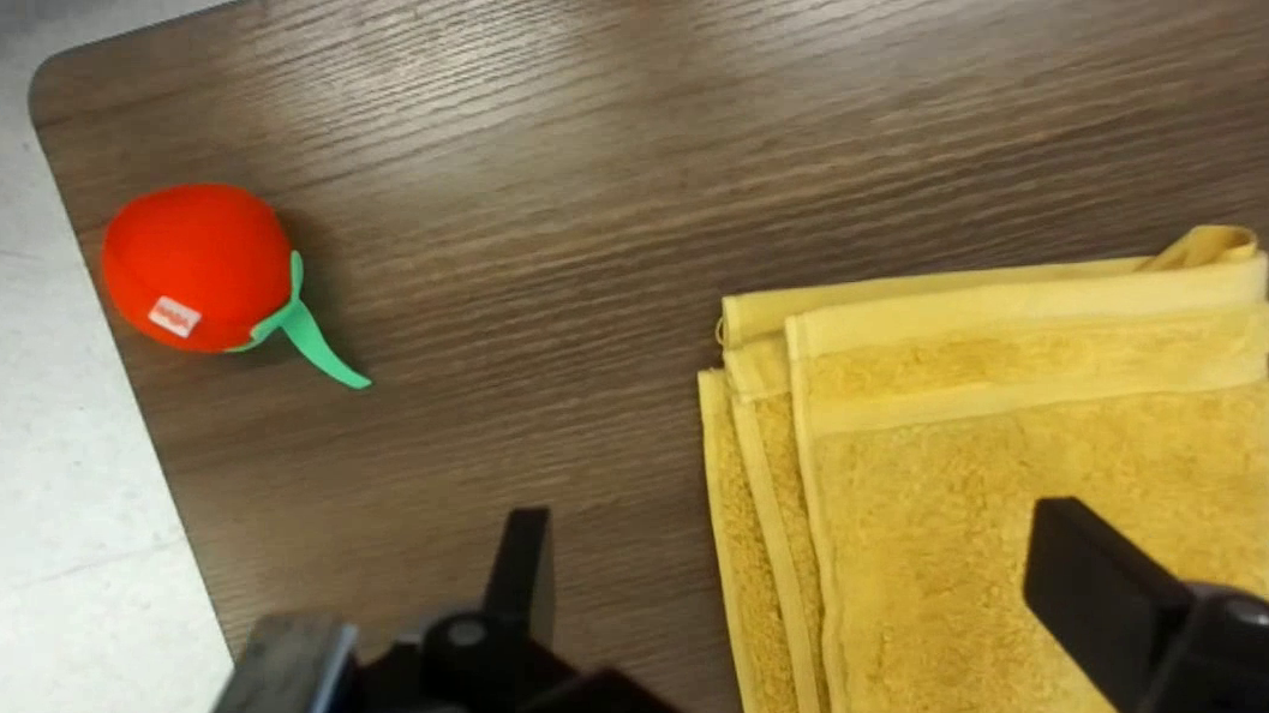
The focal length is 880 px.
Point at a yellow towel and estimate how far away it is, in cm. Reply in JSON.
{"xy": [1006, 480], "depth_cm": 28.8}
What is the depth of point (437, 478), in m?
0.30
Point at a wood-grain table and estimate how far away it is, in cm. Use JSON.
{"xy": [524, 216], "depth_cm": 28.4}
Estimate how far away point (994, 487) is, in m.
0.29
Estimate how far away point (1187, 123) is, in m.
0.27
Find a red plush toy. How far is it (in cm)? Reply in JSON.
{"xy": [201, 264], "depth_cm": 24.9}
